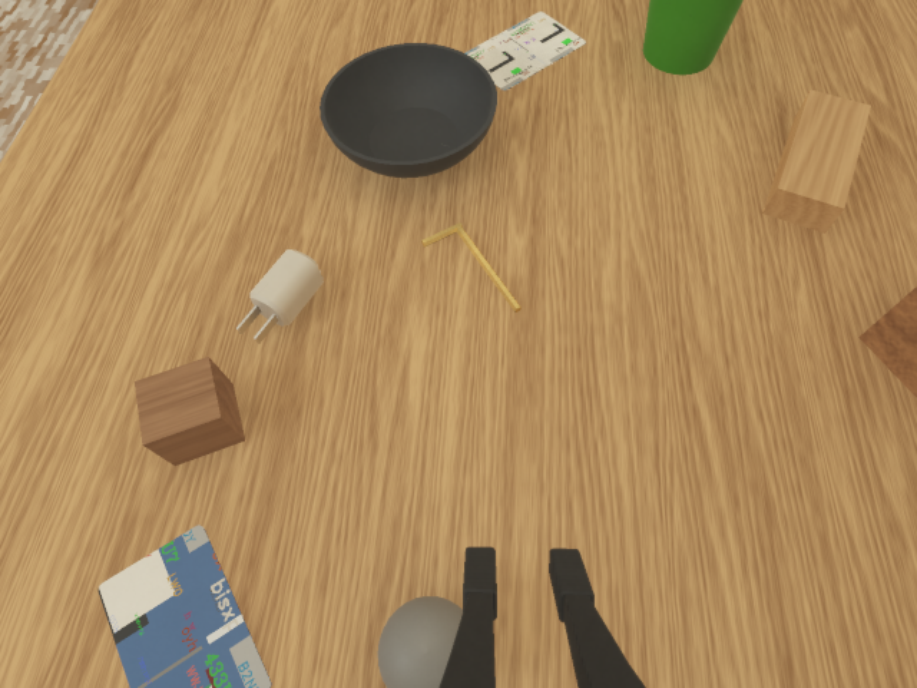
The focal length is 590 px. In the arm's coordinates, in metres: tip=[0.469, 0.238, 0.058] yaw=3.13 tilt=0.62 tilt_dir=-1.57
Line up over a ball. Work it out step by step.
Ball: pixel (419, 642)
Where the gripper would land if lowered straight down: (504, 609)
Offset right in the picture ≈ -0.035 m
Offset up in the picture ≈ -0.015 m
Picture right, in the arm's axes = (cos(yaw), sin(yaw)) = (cos(3.13), sin(3.13)) = (-1.000, 0.012)
Picture up, in the arm's axes = (-sin(yaw), cos(yaw)) = (-0.012, -1.000)
Move = offset right · picture right + offset up · picture up = -0.035 · (-1.000, 0.012) + (-0.015) · (-0.012, -1.000) = (0.035, 0.015) m
Target = tip + move = (0.469, 0.238) + (0.035, 0.015) = (0.504, 0.253) m
Length of the move = √(0.035² + 0.015²) = 0.038 m
Already lined up (within 0.02 m)? 0.038 ≥ 0.02, so no
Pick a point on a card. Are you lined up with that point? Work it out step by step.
Card: pixel (181, 621)
Where the gripper would land if lowered straight down: (504, 609)
Offset right in the picture ≈ -0.151 m
Offset up in the picture ≈ -0.009 m
Picture right, in the arm's axes = (cos(yaw), sin(yaw)) = (cos(3.13), sin(3.13)) = (-1.000, 0.012)
Picture up, in the arm's axes = (-sin(yaw), cos(yaw)) = (-0.012, -1.000)
Move = offset right · picture right + offset up · picture up = -0.151 · (-1.000, 0.012) + (-0.009) · (-0.012, -1.000) = (0.151, 0.007) m
Target = tip + move = (0.469, 0.238) + (0.151, 0.007) = (0.620, 0.245) m
Length of the move = √(0.151² + 0.007²) = 0.151 m
Lined up (within 0.02 m)? 0.151 ≥ 0.02, so no
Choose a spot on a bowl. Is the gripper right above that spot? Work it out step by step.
Bowl: pixel (409, 109)
Where the gripper would land if lowered straight down: (504, 609)
Offset right in the picture ≈ -0.066 m
Offset up in the picture ≈ 0.331 m
Picture right, in the arm's axes = (cos(yaw), sin(yaw)) = (cos(3.13), sin(3.13)) = (-1.000, 0.012)
Picture up, in the arm's axes = (-sin(yaw), cos(yaw)) = (-0.012, -1.000)
Move = offset right · picture right + offset up · picture up = -0.066 · (-1.000, 0.012) + 0.331 · (-0.012, -1.000) = (0.062, -0.332) m
Target = tip + move = (0.469, 0.238) + (0.062, -0.332) = (0.531, -0.094) m
Length of the move = √(0.062² + (-0.332)²) = 0.338 m
Lined up (within 0.02 m)? 0.338 ≥ 0.02, so no
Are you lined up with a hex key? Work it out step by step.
Hex key: pixel (479, 258)
Where the gripper would land if lowered straight down: (504, 609)
Offset right in the picture ≈ -0.014 m
Offset up in the picture ≈ 0.198 m
Picture right, in the arm's axes = (cos(yaw), sin(yaw)) = (cos(3.13), sin(3.13)) = (-1.000, 0.012)
Picture up, in the arm's axes = (-sin(yaw), cos(yaw)) = (-0.012, -1.000)
Move = offset right · picture right + offset up · picture up = -0.014 · (-1.000, 0.012) + 0.198 · (-0.012, -1.000) = (0.012, -0.198) m
Target = tip + move = (0.469, 0.238) + (0.012, -0.198) = (0.481, 0.040) m
Length of the move = √(0.012² + (-0.198)²) = 0.198 m
Lined up (within 0.02 m)? 0.198 ≥ 0.02, so no
